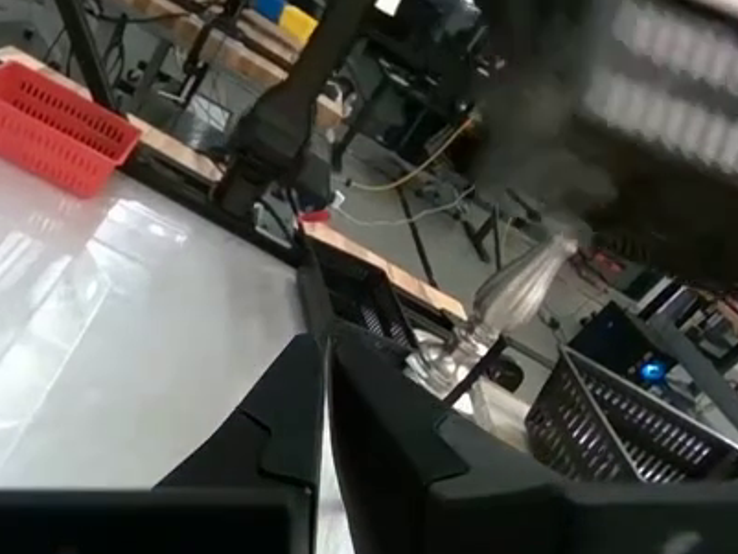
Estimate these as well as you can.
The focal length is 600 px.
Point (299,302) sits 26 in from the camera.
Checking point (251,170) against point (538,28), the one with less depth is point (538,28).
Point (126,282) is at a depth of 20 in.
